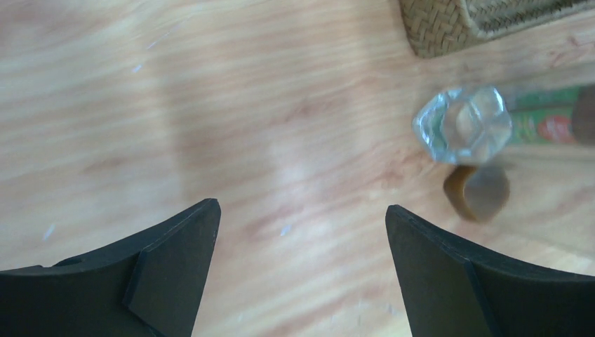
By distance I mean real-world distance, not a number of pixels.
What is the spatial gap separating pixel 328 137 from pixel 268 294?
0.141 metres

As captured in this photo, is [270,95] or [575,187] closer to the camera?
[270,95]

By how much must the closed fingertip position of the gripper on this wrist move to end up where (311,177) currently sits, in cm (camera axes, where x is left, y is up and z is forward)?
(-0.8, 1.4, 10.8)

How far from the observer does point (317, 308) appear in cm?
26.9

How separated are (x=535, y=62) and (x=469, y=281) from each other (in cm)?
36.2

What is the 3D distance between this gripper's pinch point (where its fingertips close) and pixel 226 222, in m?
0.108

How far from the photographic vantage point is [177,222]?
0.113 metres

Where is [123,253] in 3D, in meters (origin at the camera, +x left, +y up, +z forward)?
(0.050, -0.023, 0.083)

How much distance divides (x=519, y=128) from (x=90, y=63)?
1.144 feet

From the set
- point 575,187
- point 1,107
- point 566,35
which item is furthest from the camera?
point 575,187

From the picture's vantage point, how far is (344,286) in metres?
0.276

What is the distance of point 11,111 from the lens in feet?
0.621

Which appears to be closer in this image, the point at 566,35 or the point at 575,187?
the point at 566,35

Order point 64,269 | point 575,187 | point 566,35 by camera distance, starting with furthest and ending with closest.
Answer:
1. point 575,187
2. point 566,35
3. point 64,269

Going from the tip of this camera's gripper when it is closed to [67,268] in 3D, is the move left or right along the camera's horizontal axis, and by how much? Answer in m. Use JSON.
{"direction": "left", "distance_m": 0.053}

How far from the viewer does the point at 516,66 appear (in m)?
0.319

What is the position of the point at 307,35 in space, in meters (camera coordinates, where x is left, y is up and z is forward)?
(-0.004, 0.111, 0.245)

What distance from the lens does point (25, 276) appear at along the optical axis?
1.87 inches

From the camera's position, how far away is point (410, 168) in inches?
11.32

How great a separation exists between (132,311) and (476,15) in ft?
1.191

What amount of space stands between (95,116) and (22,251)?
100mm

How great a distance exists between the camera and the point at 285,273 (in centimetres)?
25.7

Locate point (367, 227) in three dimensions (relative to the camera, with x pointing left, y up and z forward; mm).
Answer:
(-59, -51, 278)

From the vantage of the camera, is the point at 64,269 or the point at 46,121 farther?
the point at 46,121

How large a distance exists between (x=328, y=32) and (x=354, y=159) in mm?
109

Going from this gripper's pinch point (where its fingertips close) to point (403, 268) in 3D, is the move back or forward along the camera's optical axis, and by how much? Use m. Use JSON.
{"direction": "back", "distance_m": 0.025}

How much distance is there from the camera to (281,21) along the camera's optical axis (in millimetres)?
237
